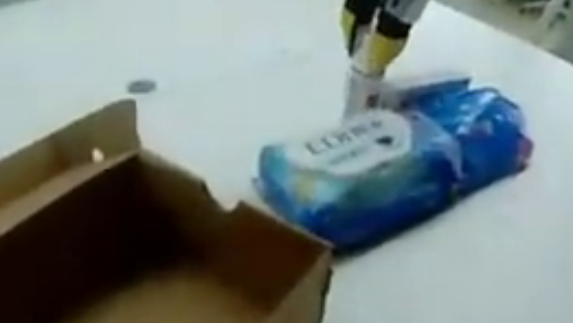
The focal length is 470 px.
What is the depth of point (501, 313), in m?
0.30
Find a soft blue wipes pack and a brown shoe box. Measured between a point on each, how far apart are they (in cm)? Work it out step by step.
Soft blue wipes pack: pixel (365, 159), depth ≈ 34.8 cm
Brown shoe box: pixel (58, 302), depth ≈ 28.8 cm
Gap across the image ≈ 23.9 cm
Depth gap = 34.8 - 28.8 = 6.0 cm
Total distance = √(gap across the image² + depth gap²) = √(23.9² + 6.0²) = 24.6 cm
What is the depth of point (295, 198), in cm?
35.0
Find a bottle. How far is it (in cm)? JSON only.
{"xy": [363, 97], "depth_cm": 44.5}
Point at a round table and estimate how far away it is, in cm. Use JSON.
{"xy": [200, 60], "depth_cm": 65.0}
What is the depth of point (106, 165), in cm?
29.6
